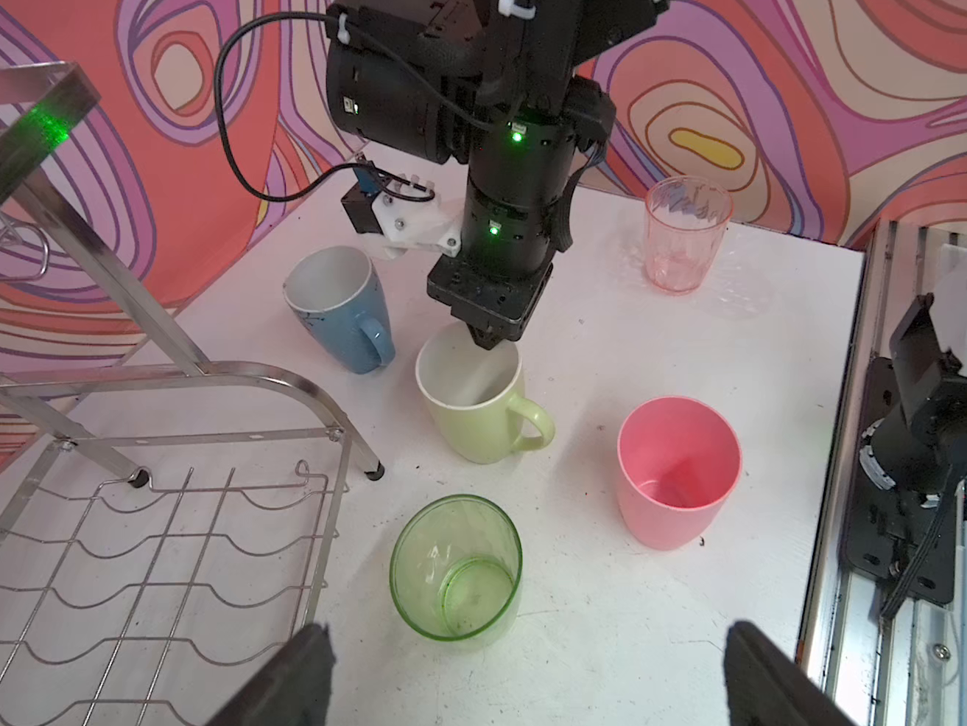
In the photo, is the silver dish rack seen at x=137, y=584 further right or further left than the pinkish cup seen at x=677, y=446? left
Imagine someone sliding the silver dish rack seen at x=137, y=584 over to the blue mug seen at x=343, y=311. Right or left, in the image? right
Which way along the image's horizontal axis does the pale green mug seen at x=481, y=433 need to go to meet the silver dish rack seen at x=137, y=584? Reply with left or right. left
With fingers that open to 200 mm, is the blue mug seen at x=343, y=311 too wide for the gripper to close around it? No.
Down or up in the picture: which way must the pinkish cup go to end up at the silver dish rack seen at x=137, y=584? down
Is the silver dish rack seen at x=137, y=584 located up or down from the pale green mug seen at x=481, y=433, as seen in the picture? down
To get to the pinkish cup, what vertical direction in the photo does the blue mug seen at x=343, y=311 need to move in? down
